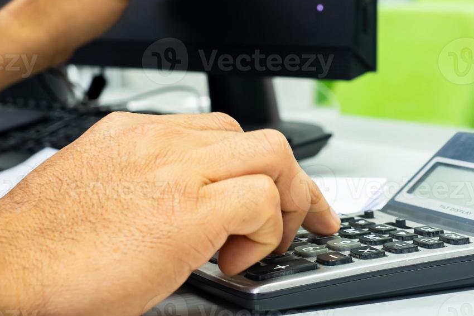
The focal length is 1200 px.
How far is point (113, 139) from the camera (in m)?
0.840
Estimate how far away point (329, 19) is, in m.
1.127
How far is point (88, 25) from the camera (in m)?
1.251
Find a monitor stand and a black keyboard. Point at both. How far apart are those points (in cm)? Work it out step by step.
Monitor stand: pixel (262, 112), depth ≈ 125.2 cm
Black keyboard: pixel (32, 137), depth ≈ 123.2 cm
Gap across the image ≈ 23.6 cm
Depth gap = 125.2 − 123.2 = 2.0 cm
Total distance = √(gap across the image² + depth gap²) = √(23.6² + 2.0²) = 23.7 cm
